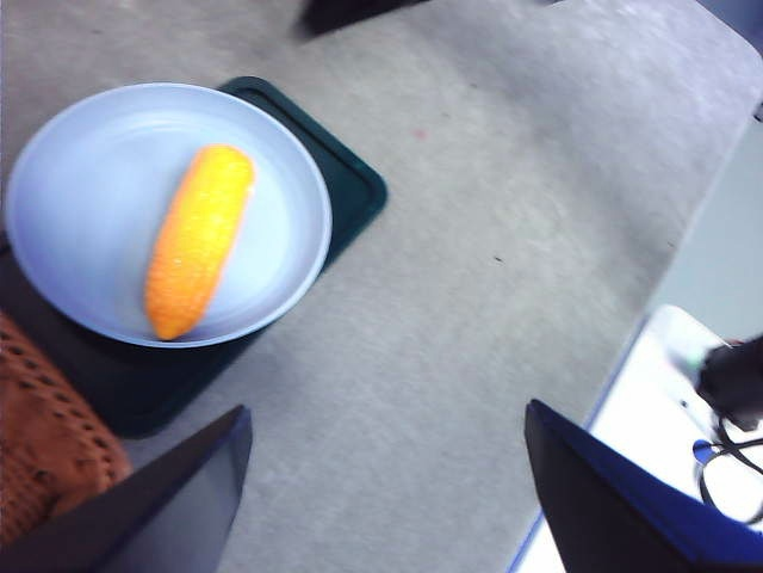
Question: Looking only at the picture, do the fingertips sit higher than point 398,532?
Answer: Yes.

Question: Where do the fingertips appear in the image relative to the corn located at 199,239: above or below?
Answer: Below.

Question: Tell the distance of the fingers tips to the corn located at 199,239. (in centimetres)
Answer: 26.8 centimetres.

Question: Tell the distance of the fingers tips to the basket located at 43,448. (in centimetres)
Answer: 25.7 centimetres.

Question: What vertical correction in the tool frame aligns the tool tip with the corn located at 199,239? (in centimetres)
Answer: Down: 2.3 centimetres.

